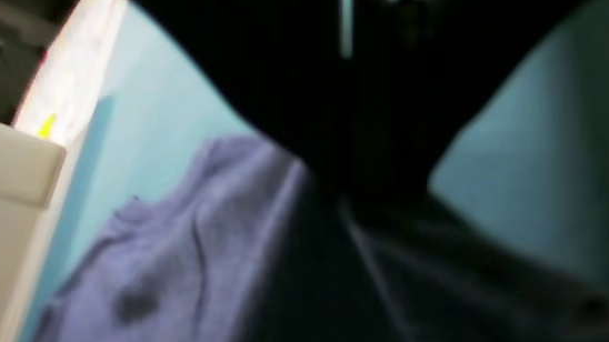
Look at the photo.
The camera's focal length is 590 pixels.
Seen from the camera, the spot at pixel 188,88 lies at a depth of 509 mm.
Seen from the camera, the spot at pixel 25,312 lies at a depth of 705 mm.
For the spot at pixel 123,114 versus the spot at pixel 563,139, the deeper object is the spot at pixel 123,114.
Between the spot at pixel 12,130 and the spot at pixel 486,210, the lens is nearest to the spot at pixel 486,210.
The spot at pixel 52,152 has a depth from the camera of 870 mm.
